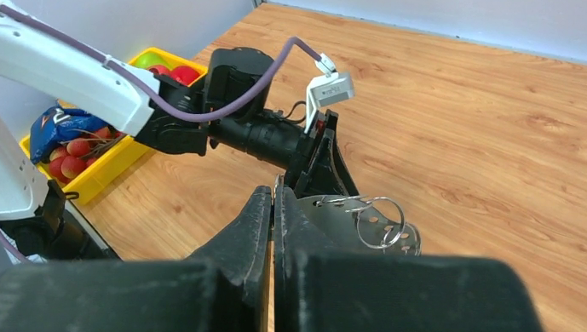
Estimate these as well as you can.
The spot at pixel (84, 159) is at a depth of 66 cm.
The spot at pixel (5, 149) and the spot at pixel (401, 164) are 53 cm apart.
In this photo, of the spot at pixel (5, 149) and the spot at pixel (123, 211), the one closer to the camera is the spot at pixel (5, 149).
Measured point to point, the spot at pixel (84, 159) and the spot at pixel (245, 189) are 32 cm apart.
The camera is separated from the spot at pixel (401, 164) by 57 cm.
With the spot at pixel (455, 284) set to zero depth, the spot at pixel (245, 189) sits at 57 cm.
